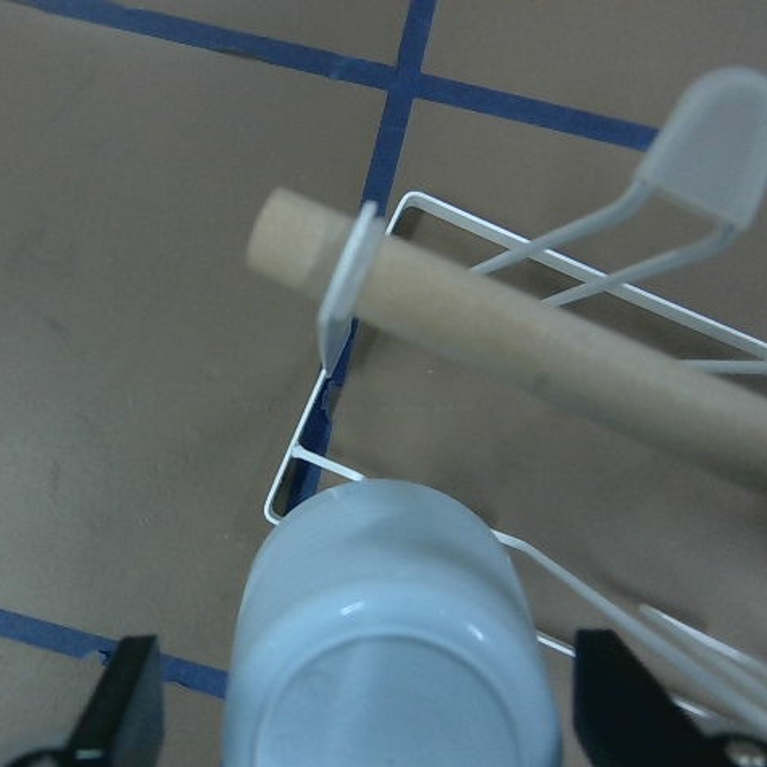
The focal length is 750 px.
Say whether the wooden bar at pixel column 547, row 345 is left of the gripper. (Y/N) N
